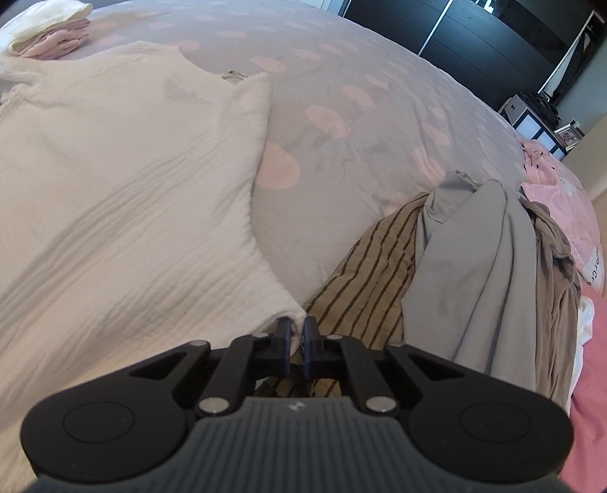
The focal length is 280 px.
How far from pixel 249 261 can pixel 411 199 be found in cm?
24.5

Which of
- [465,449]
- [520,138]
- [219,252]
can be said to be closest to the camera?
[465,449]

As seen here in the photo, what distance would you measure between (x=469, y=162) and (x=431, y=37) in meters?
1.846

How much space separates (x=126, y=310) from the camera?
14.2 centimetres

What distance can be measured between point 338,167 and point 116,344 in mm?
289

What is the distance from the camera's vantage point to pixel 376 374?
0.071 meters

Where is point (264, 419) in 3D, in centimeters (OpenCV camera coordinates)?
(-0.7, 3.3, 5.1)

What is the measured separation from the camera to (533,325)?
0.569ft

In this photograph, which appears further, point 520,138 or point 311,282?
point 520,138

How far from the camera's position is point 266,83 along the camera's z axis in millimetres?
319

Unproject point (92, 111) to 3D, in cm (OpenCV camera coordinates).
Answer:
(-25.3, -17.8, 24.9)

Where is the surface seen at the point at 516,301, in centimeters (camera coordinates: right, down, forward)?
(18.8, 3.9, 18.9)

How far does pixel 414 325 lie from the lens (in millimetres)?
209

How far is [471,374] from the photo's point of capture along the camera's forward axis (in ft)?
0.202

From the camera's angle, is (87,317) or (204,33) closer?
(87,317)

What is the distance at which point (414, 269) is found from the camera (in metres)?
0.244

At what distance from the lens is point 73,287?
14.8 centimetres

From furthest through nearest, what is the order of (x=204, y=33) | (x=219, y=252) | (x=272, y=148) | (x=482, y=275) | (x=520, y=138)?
(x=520, y=138) → (x=204, y=33) → (x=272, y=148) → (x=482, y=275) → (x=219, y=252)

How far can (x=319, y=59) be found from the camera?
20.47 inches

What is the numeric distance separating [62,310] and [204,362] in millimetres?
137

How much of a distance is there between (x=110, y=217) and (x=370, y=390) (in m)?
0.215

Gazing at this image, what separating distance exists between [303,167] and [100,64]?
380 millimetres

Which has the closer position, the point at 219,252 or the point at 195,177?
the point at 219,252
